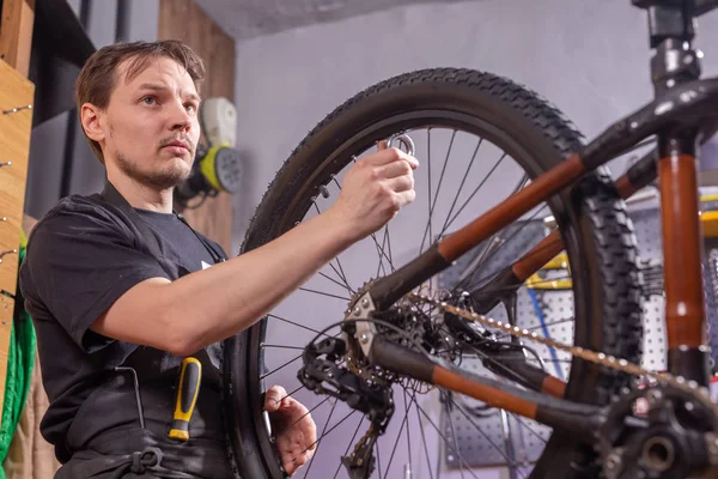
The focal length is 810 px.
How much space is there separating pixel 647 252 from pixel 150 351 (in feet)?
5.36

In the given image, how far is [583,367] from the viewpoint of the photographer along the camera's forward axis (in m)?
0.76

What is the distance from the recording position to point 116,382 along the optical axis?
102 cm

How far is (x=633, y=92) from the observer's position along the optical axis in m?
2.69

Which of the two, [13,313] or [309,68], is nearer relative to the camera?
[13,313]

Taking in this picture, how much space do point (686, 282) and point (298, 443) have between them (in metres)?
0.63

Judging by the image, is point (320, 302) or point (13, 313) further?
point (320, 302)

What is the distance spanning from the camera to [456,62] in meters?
2.94

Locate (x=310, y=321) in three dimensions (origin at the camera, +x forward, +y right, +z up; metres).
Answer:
(2.46, -0.15, -0.25)

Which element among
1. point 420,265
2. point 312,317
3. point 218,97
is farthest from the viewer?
point 218,97

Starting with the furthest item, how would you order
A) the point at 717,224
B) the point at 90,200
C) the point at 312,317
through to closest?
1. the point at 312,317
2. the point at 717,224
3. the point at 90,200

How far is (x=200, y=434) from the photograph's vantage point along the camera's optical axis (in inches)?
41.8

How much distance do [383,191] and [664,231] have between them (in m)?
0.27

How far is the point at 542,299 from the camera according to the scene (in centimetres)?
234

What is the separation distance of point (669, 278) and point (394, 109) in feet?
1.35

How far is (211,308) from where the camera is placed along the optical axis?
855mm

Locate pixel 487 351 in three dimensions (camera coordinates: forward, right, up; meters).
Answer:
(0.98, 0.16, -0.14)

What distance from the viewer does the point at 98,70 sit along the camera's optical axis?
1.27m

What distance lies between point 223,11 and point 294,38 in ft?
0.99

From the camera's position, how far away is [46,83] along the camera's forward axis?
2107 millimetres

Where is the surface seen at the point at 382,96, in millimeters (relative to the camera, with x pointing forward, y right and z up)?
(1001, 29, 177)

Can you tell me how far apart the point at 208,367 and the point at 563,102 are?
6.52 feet
